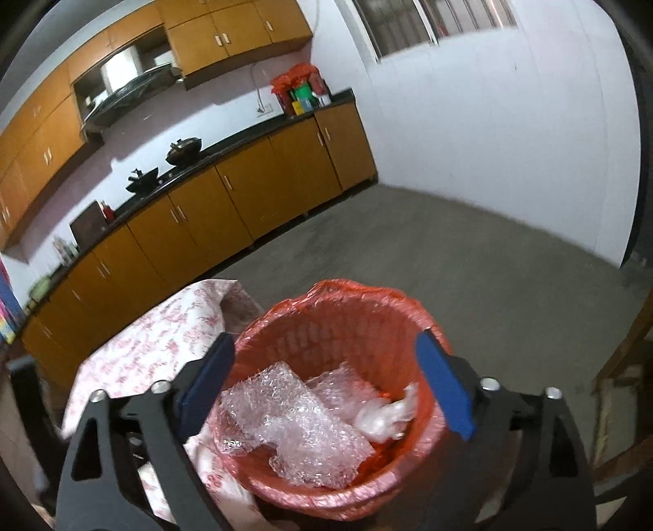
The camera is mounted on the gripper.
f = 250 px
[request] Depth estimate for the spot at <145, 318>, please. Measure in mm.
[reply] 508
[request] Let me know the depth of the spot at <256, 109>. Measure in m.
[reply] 1.891
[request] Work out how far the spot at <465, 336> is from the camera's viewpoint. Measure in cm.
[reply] 72.6
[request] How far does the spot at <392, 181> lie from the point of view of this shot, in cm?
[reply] 194.2
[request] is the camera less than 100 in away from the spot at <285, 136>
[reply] yes
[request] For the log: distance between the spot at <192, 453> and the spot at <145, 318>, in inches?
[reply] 17.4
